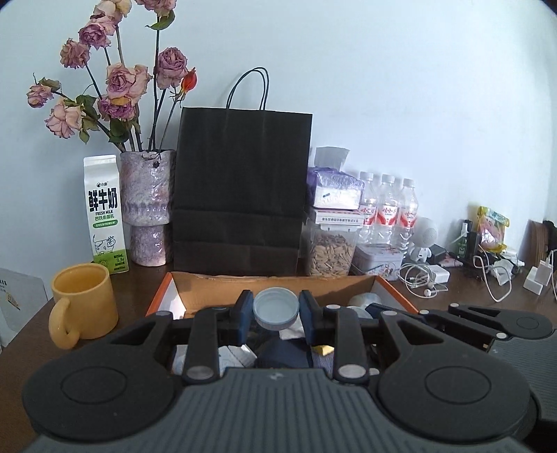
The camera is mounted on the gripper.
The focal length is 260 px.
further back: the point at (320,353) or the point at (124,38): The point at (124,38)
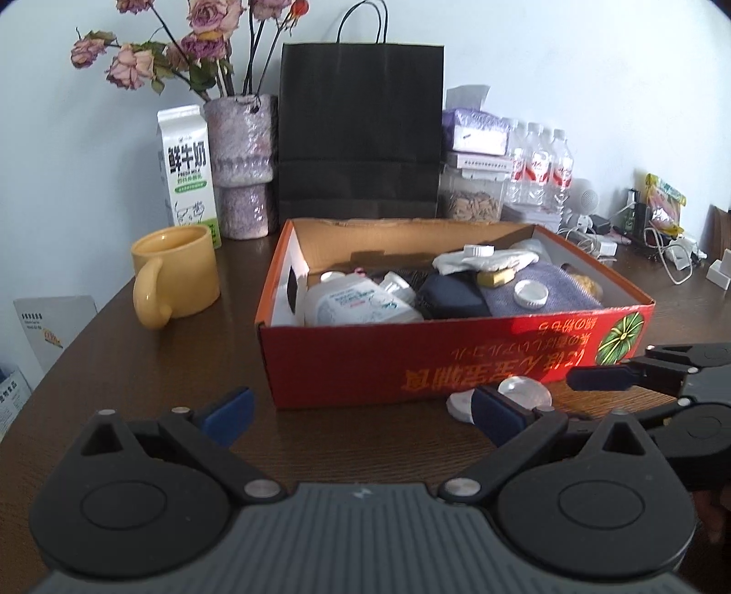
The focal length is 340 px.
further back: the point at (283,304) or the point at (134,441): The point at (283,304)
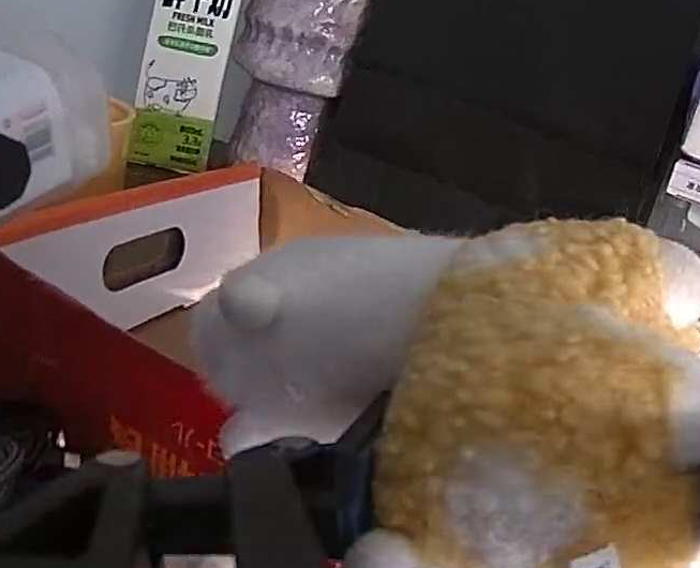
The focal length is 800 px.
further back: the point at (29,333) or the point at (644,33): The point at (644,33)
